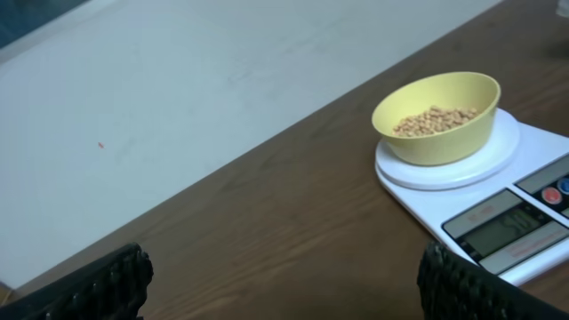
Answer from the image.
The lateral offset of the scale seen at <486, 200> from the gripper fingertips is eighteen centimetres to the right.
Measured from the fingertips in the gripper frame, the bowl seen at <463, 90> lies nineteen centimetres to the right, zero centimetres up and twenty-four centimetres forward.
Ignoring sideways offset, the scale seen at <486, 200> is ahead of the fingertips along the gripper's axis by fourteen centimetres.
